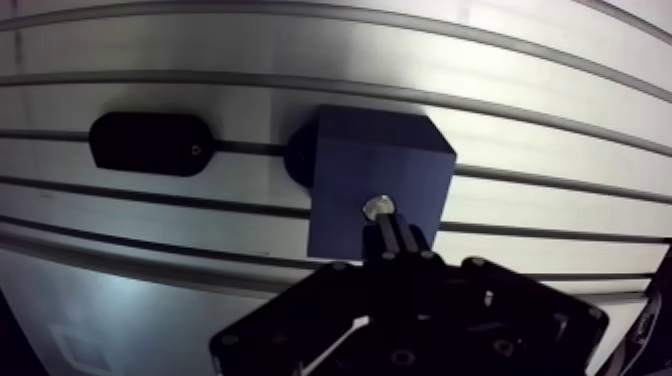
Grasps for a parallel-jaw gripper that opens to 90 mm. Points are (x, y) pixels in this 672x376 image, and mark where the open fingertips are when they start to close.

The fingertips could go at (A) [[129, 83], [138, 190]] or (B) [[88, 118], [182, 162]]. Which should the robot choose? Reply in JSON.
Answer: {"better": "A", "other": "finger_hits_object"}

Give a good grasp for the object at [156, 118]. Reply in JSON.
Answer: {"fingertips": [[135, 91], [149, 185]]}

